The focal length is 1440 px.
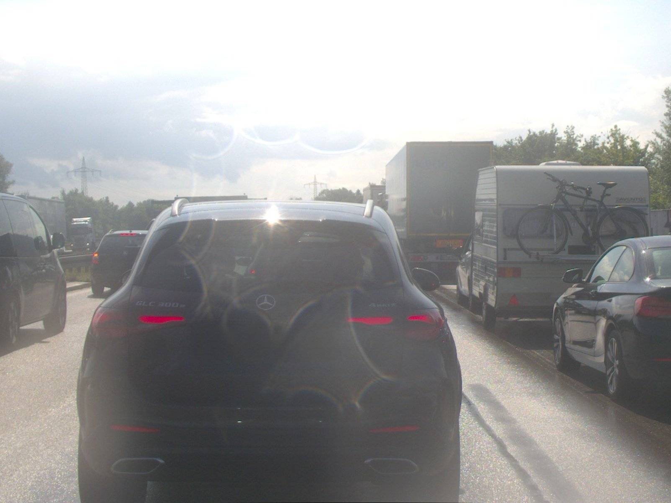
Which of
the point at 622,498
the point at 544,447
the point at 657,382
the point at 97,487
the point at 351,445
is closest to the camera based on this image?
the point at 351,445

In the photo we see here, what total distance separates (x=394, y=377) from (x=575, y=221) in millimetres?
13184

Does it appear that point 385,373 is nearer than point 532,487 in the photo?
Yes

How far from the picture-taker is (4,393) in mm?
12956

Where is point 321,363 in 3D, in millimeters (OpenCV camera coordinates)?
(-62, 493, 6385)

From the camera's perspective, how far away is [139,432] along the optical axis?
6.30m

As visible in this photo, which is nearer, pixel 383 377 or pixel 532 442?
pixel 383 377

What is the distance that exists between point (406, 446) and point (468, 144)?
118 ft

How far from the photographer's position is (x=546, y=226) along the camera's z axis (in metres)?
19.7

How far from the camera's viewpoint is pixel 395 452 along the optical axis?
20.7 feet

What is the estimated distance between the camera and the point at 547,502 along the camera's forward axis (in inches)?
310

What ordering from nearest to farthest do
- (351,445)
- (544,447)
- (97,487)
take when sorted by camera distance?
(351,445), (97,487), (544,447)

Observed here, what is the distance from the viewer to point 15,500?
26.3 feet

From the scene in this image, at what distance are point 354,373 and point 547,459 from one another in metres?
3.45

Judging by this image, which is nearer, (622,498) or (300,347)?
(300,347)

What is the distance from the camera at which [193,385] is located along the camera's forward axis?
20.9ft

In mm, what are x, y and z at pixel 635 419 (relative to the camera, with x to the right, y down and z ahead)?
(2446, 1362, 11690)

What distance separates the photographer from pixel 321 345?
6465mm

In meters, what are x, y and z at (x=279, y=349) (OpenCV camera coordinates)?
(-0.25, 0.44, 6.46)

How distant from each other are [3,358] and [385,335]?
1076cm

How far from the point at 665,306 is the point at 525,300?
317 inches

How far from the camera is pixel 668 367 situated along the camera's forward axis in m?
11.2

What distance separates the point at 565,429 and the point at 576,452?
1.29 meters
